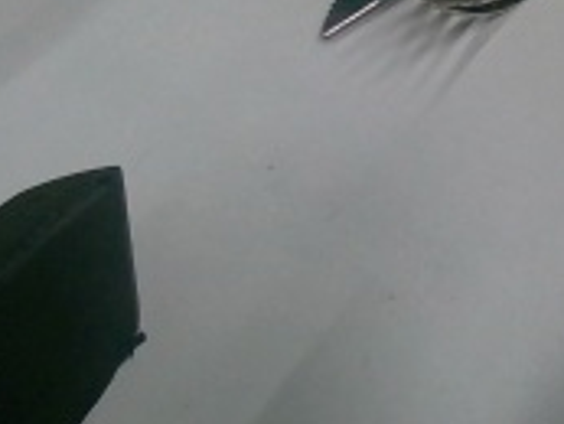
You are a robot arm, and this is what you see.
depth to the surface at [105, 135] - 166 mm
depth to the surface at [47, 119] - 170 mm
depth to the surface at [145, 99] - 171 mm
